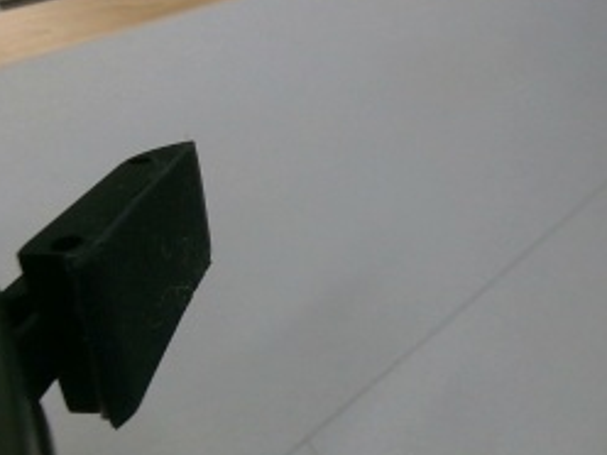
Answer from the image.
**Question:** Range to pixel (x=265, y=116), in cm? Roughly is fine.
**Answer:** 33 centimetres

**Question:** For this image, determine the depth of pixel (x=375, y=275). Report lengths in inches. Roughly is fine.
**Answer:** 10 inches

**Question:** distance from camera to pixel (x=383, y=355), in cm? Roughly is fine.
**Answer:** 23 centimetres

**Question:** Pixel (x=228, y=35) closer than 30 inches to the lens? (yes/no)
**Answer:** Yes

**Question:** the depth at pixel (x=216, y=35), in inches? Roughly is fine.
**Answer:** 15 inches

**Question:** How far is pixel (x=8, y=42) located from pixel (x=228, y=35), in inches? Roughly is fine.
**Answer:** 6 inches

